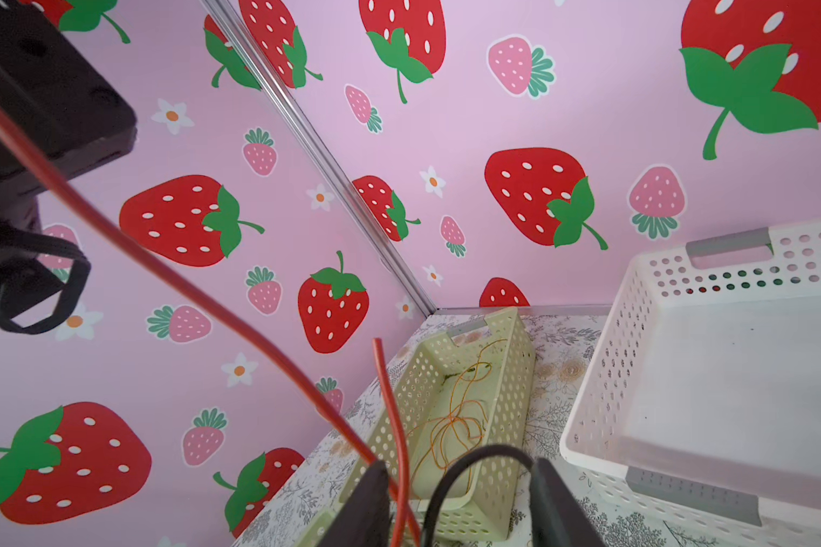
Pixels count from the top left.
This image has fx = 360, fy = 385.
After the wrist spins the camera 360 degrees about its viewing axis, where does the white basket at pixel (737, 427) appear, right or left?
right
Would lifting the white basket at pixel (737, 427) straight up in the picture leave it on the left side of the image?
no
